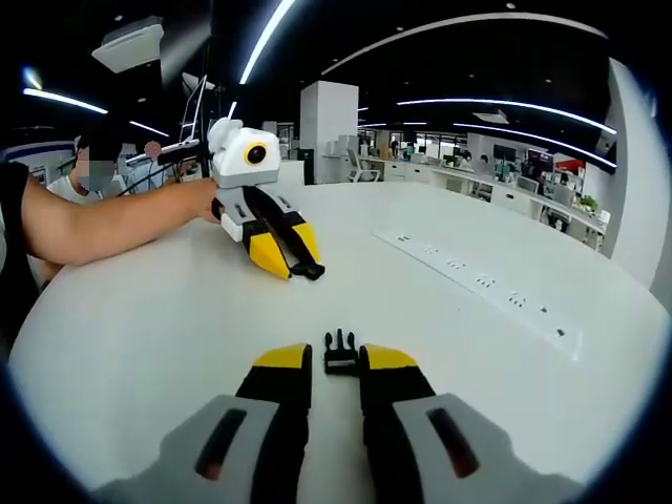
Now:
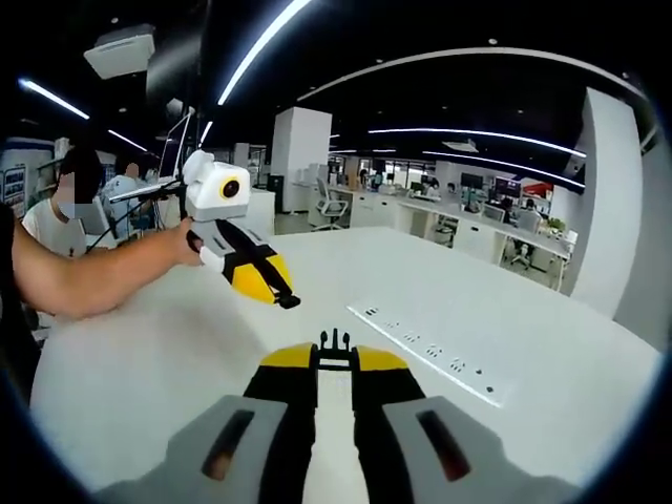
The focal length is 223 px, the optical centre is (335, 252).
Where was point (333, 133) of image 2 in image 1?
[361, 106]
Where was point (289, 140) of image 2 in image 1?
[316, 114]
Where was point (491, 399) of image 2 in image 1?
[563, 345]
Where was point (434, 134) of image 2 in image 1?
[463, 105]
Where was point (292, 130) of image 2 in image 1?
[318, 104]
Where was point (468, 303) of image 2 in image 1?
[515, 244]
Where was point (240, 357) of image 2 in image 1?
[233, 278]
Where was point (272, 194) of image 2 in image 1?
[301, 163]
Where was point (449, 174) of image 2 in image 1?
[482, 146]
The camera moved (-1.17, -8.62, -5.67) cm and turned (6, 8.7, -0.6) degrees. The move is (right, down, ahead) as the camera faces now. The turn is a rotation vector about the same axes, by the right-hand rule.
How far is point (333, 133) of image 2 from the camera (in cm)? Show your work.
Same point in image 1: (361, 106)
Lens distortion: too large to triangulate
Estimated depth ≈ 512.9 cm
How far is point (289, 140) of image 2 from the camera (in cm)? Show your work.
Same point in image 1: (316, 114)
Lens distortion: too large to triangulate
Estimated depth ≈ 431.3 cm
